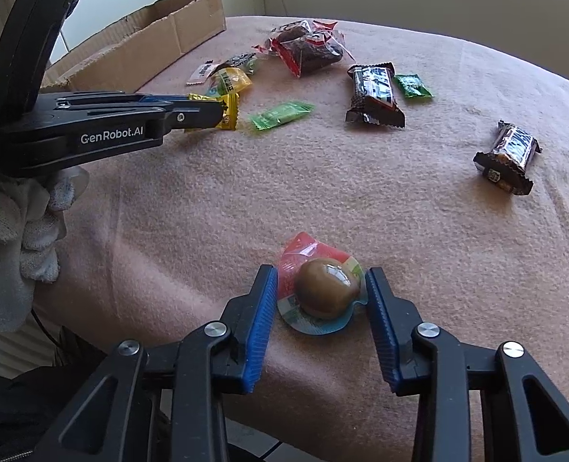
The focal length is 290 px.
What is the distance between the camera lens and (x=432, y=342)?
0.067 metres

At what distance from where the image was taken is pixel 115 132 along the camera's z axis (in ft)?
0.353

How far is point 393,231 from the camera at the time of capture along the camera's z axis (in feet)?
0.448

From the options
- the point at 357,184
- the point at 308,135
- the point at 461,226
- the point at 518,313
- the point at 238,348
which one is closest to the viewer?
the point at 238,348

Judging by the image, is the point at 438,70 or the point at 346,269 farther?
the point at 438,70

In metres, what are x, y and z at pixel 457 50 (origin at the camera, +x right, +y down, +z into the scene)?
(0.191, -0.201, 0.240)

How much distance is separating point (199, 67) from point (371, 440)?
32.8 cm

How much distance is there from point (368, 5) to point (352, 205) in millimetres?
714

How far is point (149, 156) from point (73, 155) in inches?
4.08

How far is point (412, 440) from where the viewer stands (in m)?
0.084

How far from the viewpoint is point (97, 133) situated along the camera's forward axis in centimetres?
10.0

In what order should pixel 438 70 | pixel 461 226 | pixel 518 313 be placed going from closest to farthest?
pixel 518 313, pixel 461 226, pixel 438 70

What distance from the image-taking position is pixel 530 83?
198mm

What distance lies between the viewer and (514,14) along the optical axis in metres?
0.381

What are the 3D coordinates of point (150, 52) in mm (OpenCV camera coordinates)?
(-154, -188, 252)

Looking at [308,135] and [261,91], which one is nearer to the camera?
[308,135]

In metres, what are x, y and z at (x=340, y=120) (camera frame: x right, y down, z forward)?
(0.039, -0.077, 0.192)

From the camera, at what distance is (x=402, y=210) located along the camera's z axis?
142mm

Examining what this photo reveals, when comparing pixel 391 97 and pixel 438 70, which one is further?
pixel 438 70

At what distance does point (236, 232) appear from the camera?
150mm

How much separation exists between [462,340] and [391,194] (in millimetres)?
85

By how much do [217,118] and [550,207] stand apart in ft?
0.745

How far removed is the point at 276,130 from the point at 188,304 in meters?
0.126
